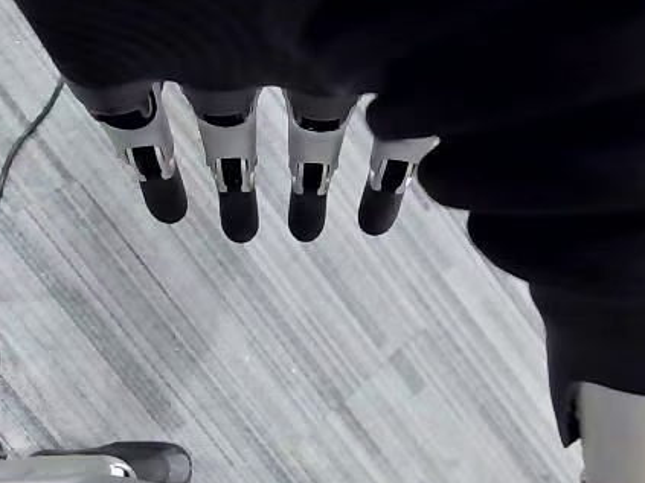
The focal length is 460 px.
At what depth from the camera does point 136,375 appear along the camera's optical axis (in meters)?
0.58

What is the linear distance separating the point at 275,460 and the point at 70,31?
2.039 ft

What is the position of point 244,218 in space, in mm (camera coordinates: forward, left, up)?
(188, 32, 9)

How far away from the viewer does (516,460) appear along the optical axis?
701mm

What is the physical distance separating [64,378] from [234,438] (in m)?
0.22

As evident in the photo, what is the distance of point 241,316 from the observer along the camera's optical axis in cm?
63.1

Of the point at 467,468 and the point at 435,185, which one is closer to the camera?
the point at 435,185

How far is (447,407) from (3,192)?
0.67 m

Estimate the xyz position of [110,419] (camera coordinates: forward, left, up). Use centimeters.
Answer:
(55.7, 26.5, -22.2)

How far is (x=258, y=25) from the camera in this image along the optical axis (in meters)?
0.07

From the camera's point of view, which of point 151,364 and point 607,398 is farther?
point 151,364

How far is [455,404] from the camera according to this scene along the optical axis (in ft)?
2.26

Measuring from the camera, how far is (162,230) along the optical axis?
0.62 meters

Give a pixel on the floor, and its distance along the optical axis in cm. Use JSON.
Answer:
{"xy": [333, 354], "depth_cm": 65.0}

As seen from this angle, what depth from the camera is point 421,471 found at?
0.65 metres

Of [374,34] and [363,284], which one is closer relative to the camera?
[374,34]

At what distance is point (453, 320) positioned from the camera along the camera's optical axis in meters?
0.72
